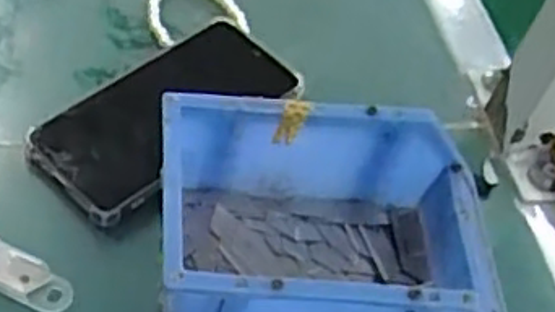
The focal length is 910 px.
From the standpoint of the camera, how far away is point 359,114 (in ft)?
1.573

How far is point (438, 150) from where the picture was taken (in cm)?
50.4

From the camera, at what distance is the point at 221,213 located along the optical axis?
1.652 feet

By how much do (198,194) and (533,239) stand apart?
0.200 m

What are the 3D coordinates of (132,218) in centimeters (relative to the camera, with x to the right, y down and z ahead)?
(-8.0, 3.4, 49.6)

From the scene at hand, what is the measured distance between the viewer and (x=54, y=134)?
510 millimetres

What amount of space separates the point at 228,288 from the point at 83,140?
159 mm

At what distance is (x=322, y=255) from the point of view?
499 mm

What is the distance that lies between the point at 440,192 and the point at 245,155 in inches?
4.25

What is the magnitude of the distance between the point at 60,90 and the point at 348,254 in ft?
0.647

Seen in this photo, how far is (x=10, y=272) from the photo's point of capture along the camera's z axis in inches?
17.83

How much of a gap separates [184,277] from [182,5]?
0.866 ft

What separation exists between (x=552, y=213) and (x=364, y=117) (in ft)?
0.502

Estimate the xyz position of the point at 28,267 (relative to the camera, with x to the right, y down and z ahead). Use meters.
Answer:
(-0.129, 0.057, 0.458)

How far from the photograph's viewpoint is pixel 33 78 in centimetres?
55.4

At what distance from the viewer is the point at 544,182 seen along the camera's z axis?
22.51 inches

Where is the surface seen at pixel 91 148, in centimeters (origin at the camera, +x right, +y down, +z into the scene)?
(-10.5, -0.5, 51.1)

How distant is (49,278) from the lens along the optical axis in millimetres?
460
